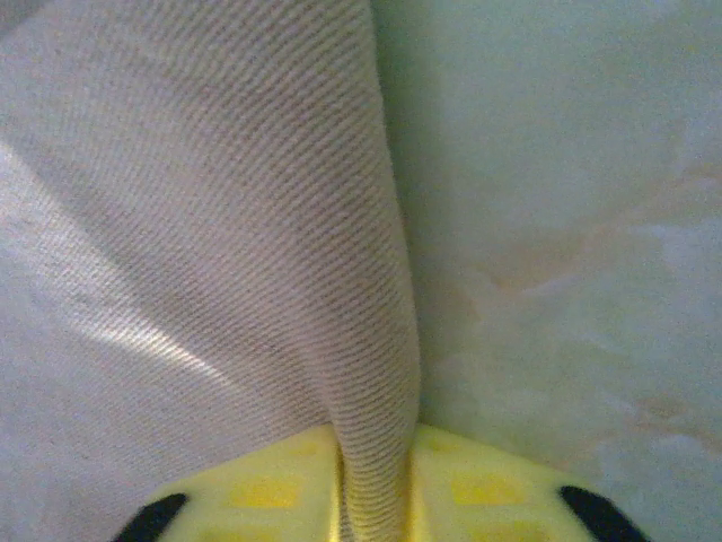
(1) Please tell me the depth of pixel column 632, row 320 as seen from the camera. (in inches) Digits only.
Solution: 2.5
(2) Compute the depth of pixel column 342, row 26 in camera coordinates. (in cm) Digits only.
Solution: 6.5
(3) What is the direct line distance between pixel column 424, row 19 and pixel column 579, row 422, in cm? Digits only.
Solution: 6.8
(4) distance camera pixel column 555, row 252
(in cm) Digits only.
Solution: 6.6
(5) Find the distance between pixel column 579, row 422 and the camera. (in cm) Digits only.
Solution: 7.1
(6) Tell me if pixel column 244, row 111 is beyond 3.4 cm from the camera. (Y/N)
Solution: Y
